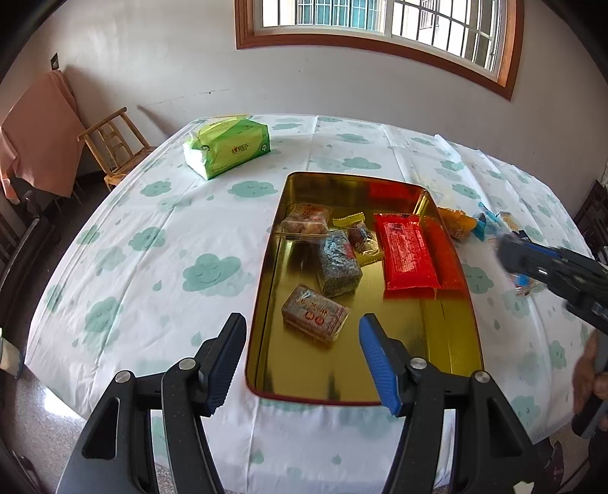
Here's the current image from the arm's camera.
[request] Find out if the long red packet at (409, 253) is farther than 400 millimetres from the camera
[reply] No
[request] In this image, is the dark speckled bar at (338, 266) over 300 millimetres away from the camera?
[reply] No
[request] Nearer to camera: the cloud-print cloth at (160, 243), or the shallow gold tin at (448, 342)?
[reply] The shallow gold tin
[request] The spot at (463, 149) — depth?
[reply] Approximately 497 millimetres
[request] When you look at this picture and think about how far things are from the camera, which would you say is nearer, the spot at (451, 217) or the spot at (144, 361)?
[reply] The spot at (144, 361)
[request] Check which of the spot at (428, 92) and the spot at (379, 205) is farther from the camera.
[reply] The spot at (428, 92)
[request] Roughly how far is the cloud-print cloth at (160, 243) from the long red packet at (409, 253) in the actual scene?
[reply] Approximately 299 millimetres
